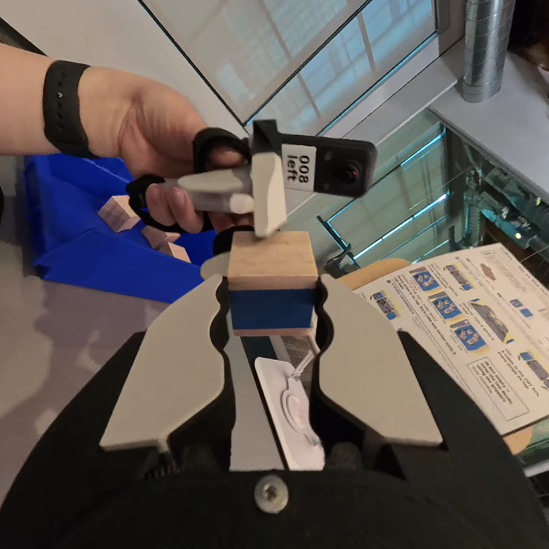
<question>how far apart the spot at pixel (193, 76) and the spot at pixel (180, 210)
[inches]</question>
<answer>113 inches</answer>
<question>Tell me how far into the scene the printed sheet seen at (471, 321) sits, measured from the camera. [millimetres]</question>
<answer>464 millimetres</answer>
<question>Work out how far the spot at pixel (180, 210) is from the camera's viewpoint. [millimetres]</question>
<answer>217 millimetres</answer>
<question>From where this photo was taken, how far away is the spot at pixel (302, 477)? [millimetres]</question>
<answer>50 millimetres</answer>
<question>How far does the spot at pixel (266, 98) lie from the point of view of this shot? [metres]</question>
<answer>2.95 metres</answer>
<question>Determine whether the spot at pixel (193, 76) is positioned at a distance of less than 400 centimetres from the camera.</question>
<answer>yep</answer>
